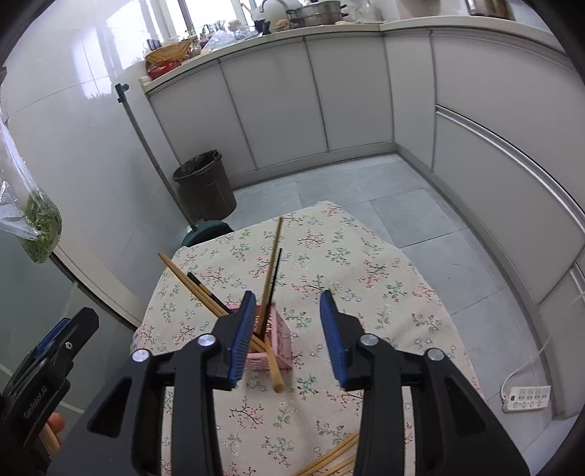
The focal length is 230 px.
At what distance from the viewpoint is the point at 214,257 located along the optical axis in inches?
19.97

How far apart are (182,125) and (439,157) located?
1.222 m

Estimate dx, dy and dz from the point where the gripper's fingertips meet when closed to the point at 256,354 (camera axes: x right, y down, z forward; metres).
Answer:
(-0.039, 0.096, 0.112)

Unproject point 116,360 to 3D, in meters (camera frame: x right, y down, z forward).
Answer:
(-0.400, 0.273, 0.353)

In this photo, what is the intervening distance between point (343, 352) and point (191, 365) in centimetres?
5.3

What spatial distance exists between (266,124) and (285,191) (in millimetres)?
366

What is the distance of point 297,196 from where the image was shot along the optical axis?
108.5 cm

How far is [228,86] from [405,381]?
116.2cm

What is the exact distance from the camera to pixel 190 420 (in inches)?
1.63

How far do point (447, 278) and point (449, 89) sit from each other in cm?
66.4

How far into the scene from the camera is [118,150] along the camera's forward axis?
612mm

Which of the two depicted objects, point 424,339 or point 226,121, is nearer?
point 424,339

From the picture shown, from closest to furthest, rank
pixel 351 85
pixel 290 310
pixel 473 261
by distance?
pixel 290 310 < pixel 473 261 < pixel 351 85

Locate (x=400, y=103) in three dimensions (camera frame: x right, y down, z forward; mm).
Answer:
(566, -698, 872)

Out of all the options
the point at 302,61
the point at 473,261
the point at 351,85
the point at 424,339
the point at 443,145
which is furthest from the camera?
the point at 351,85

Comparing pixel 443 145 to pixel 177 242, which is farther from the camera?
pixel 177 242

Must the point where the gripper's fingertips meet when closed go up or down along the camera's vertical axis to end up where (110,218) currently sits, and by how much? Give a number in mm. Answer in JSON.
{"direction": "up", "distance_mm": 114}

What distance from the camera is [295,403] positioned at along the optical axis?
0.267 m

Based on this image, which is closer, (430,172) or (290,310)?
(290,310)

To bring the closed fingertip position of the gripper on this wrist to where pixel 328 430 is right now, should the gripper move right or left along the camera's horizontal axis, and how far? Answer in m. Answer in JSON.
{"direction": "right", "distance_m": 0.055}

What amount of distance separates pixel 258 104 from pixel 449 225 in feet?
3.322

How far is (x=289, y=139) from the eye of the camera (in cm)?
109.2

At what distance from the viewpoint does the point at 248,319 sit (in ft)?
0.323

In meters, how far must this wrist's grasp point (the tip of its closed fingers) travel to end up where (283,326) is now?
0.198

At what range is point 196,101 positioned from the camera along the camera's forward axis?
0.877 meters

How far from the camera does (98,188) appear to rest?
50.8 centimetres

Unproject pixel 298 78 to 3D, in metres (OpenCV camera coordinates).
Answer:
(0.049, -0.772, 0.862)
